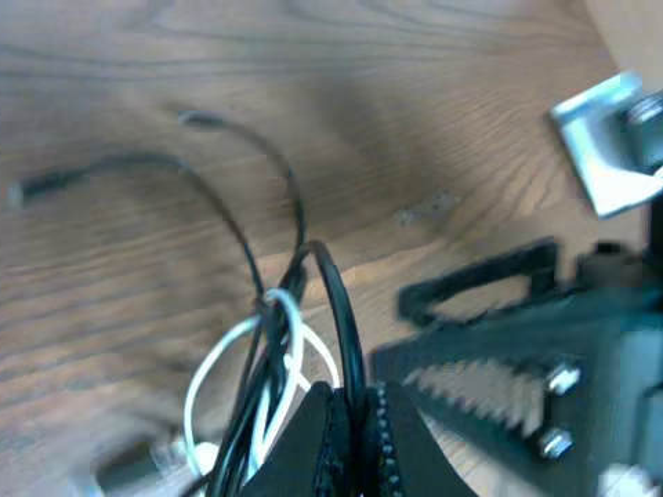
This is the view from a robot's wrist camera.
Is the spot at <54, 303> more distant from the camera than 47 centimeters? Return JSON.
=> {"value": false}
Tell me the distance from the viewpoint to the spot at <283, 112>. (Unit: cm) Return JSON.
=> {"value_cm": 37.1}
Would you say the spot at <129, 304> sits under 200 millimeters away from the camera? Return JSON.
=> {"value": false}
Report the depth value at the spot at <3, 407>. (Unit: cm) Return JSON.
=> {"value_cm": 23.9}
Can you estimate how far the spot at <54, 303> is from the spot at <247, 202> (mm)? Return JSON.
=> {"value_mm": 136}
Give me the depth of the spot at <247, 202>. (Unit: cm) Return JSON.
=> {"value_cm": 33.4}
